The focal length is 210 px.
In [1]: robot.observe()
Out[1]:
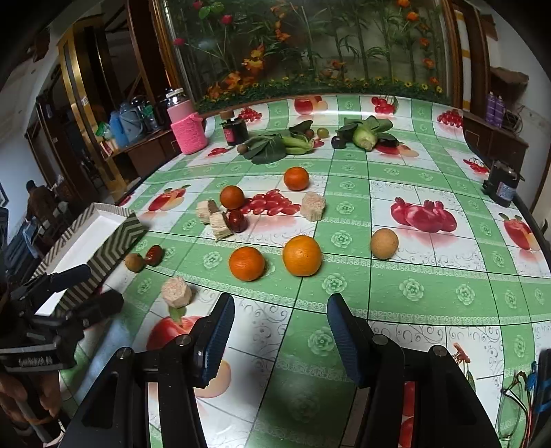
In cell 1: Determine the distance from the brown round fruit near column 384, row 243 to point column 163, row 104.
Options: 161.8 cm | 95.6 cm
161.8 cm
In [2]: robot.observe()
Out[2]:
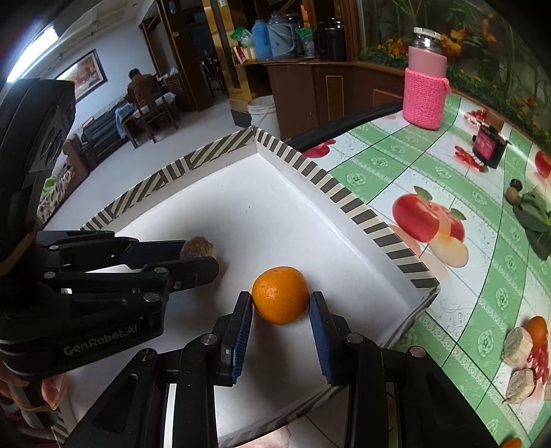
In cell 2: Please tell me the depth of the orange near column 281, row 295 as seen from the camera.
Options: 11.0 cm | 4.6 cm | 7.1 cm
11.0 cm
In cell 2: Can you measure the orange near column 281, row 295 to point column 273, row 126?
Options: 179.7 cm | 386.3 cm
179.7 cm
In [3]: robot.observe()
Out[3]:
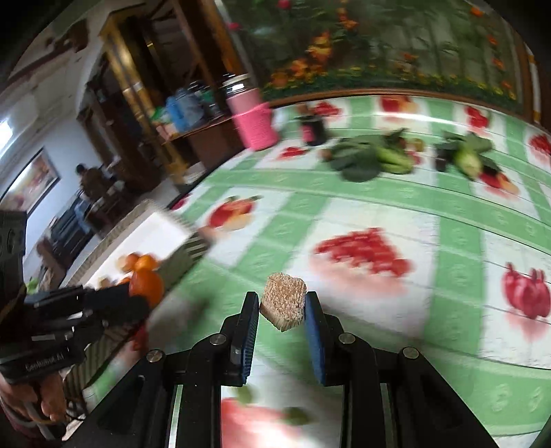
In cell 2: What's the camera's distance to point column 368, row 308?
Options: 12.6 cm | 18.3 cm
12.6 cm
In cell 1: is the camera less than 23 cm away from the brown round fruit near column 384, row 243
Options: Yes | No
Yes
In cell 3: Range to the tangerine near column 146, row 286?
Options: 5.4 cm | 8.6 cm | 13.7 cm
13.7 cm
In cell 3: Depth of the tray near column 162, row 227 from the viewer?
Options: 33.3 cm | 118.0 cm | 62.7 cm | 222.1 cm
33.3 cm
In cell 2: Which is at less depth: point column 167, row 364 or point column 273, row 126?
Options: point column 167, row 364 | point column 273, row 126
point column 167, row 364
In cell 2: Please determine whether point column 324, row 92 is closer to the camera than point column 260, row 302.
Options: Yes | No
No
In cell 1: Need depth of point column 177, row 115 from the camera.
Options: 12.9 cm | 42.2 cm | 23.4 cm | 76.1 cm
42.2 cm
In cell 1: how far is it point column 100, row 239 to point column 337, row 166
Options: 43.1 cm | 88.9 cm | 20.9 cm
43.1 cm
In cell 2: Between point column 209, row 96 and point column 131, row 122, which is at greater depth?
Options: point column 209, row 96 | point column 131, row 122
point column 209, row 96
